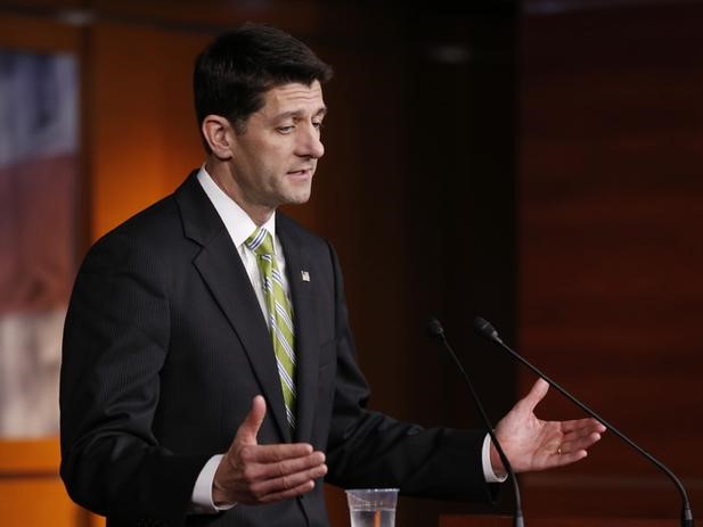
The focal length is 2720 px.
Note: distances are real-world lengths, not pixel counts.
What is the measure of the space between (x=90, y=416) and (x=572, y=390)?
5.88m

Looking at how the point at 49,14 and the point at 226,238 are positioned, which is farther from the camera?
the point at 49,14

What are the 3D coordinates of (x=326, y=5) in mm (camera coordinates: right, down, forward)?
(-106, -1094, 11484)

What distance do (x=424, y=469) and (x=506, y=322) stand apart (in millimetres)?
6264

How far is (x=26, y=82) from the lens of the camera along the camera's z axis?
1044cm

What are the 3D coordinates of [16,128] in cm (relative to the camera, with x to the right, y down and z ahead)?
(-128, -52, 1041)

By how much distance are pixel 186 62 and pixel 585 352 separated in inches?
78.7

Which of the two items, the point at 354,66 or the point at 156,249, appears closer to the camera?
the point at 156,249

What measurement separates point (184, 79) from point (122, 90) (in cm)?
34

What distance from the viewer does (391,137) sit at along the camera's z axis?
11821mm

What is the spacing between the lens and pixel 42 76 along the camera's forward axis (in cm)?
1049

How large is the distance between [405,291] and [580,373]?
62.3 inches

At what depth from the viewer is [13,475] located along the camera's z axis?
10.4m

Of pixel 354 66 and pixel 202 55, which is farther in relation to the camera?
pixel 354 66

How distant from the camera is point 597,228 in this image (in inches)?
414

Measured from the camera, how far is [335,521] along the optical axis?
1130 centimetres

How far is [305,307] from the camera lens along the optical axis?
5.40 metres

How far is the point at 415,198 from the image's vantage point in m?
11.9

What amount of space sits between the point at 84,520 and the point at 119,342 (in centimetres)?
574

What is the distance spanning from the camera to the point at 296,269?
216 inches

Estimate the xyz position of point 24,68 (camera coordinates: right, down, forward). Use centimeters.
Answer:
(-126, -75, 1046)
